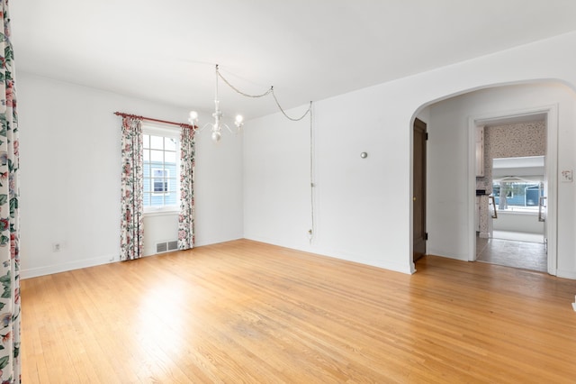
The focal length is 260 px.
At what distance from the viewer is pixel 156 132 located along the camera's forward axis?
5078mm

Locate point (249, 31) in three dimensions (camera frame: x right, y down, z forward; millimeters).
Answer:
(-386, -1620, 2645)

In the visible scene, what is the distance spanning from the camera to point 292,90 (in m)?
4.33

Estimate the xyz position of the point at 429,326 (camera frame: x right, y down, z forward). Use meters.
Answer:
(1.29, 1.23, 2.39)

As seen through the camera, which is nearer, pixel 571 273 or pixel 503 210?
pixel 571 273

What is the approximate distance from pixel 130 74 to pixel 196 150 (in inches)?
80.1

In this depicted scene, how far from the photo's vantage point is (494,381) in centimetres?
173

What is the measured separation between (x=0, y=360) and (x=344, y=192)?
4.18 m

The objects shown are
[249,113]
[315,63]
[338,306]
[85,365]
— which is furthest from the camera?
[249,113]

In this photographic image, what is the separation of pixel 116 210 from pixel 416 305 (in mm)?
4716

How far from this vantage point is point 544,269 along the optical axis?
12.5 feet

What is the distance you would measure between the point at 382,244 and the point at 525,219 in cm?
570

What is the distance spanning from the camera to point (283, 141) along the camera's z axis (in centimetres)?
555

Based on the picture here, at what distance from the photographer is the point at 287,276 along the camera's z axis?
3783mm

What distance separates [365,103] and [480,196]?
4259 millimetres

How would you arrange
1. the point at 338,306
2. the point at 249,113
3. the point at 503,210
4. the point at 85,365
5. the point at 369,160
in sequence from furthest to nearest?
the point at 503,210 → the point at 249,113 → the point at 369,160 → the point at 338,306 → the point at 85,365

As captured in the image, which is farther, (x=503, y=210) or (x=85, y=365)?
(x=503, y=210)

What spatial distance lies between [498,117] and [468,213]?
1574mm

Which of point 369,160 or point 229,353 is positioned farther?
point 369,160

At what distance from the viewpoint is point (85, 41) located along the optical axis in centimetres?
283

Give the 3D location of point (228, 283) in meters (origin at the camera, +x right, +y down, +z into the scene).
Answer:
(-0.81, 1.23, 3.53)

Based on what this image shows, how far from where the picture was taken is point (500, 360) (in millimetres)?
1944

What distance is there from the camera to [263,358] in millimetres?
2006
